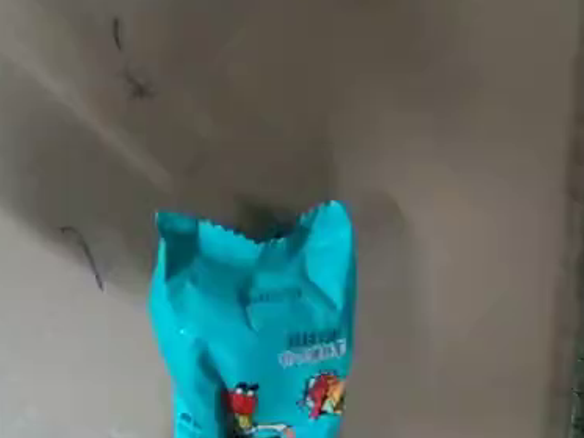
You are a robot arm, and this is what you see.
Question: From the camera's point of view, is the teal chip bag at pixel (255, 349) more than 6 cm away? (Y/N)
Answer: Y.

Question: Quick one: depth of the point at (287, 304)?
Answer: 14.6 cm.

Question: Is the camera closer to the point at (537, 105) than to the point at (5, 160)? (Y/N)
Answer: N.

